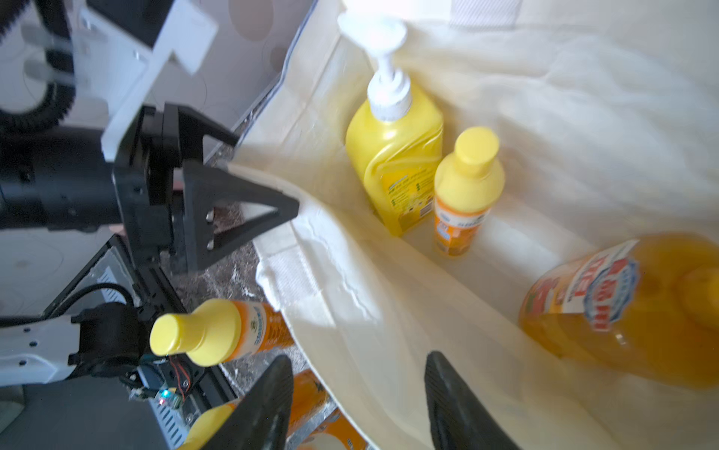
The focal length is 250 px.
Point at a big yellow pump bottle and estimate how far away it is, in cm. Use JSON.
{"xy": [393, 143], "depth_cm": 22.0}
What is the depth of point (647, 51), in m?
0.13
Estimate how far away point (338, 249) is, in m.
0.19
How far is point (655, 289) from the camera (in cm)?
15.4
